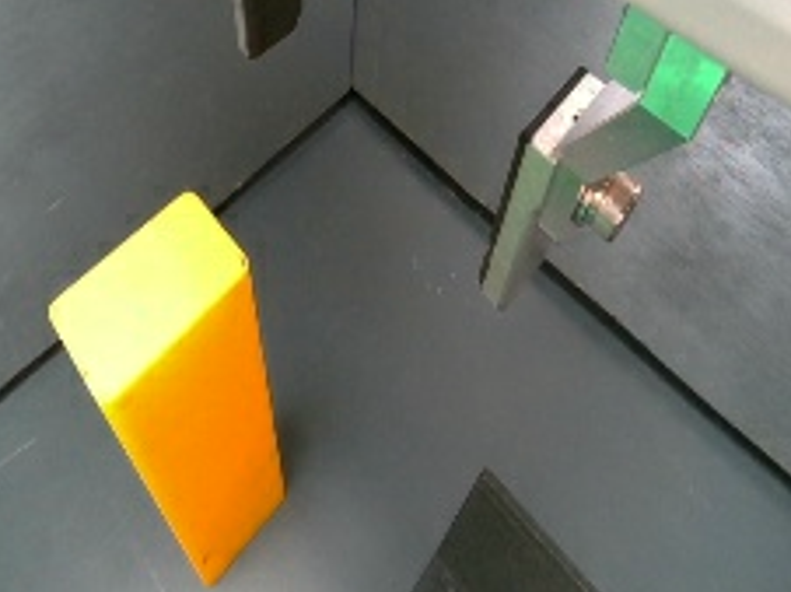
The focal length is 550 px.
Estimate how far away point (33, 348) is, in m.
0.304
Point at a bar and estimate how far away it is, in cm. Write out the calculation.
Pixel: (183, 373)
Edge pixels: (115, 437), (260, 351)
Span in pixels = √((260 − 115)² + (437 − 351)²) = 169 px
Actual span ≈ 5.0 cm
Depth = focal length × actual span ÷ span in pixels = 550 × 5.0 ÷ 169 = 16.3 cm
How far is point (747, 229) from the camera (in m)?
0.278
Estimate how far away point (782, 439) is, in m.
0.277
